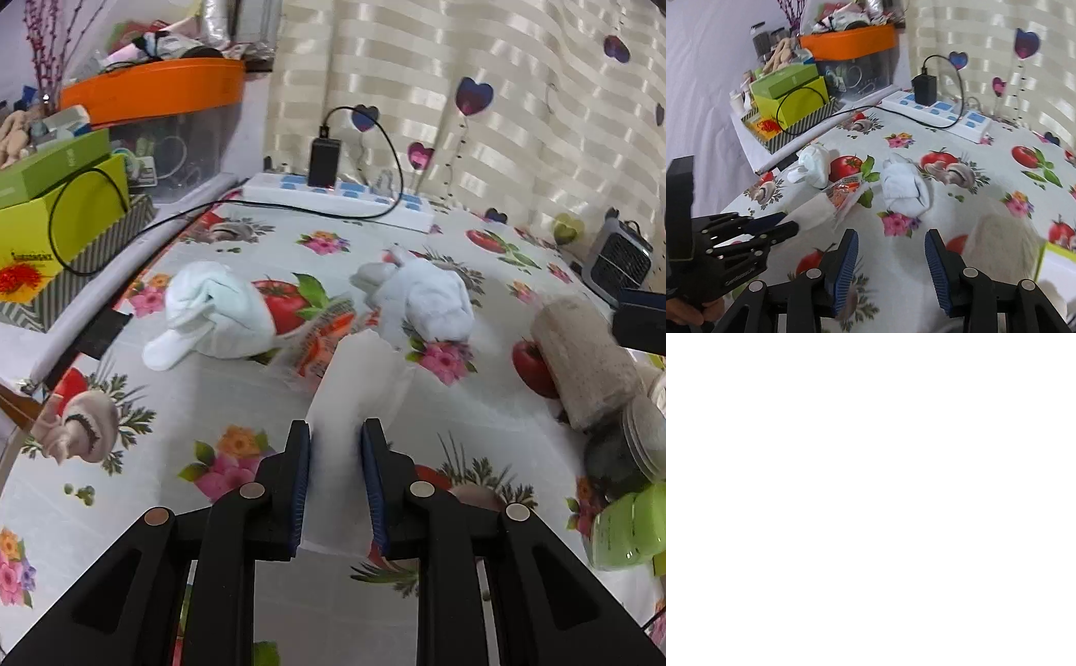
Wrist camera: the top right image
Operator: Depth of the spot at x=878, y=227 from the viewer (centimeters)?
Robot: ~26 centimetres.
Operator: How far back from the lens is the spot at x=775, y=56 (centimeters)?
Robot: ~69 centimetres.
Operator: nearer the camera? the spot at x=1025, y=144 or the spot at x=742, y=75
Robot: The spot at x=1025, y=144.
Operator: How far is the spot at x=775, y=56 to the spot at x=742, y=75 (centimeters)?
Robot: ~27 centimetres.
